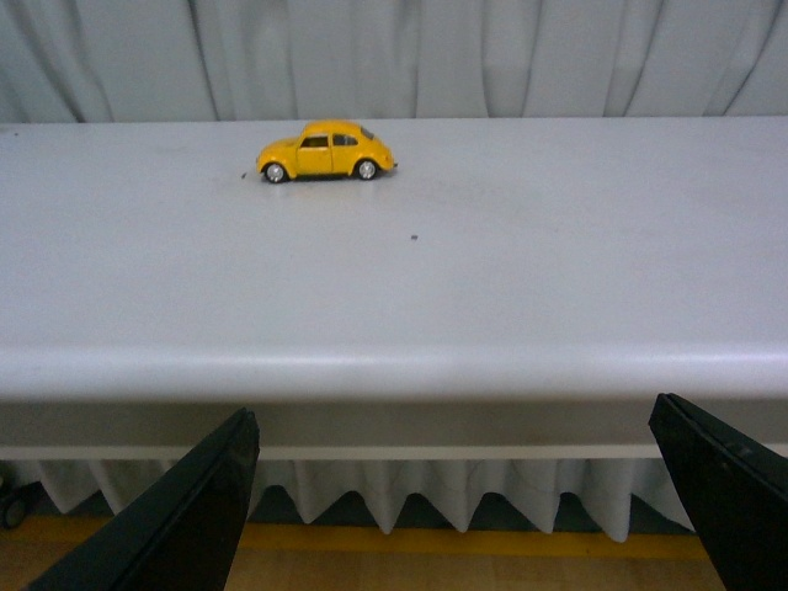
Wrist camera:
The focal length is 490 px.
Let me know the length of the toy at [333, 147].
4.5 inches
